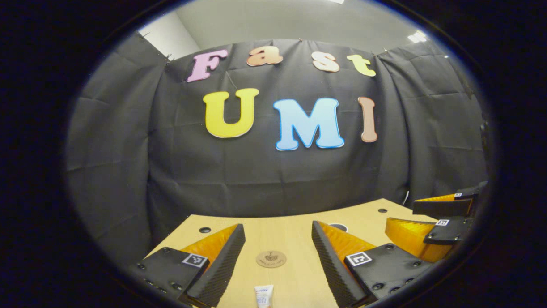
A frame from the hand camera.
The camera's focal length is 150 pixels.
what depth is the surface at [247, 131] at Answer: 845 mm
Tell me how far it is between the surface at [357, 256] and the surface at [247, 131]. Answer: 846 mm
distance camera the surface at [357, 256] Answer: 59 mm
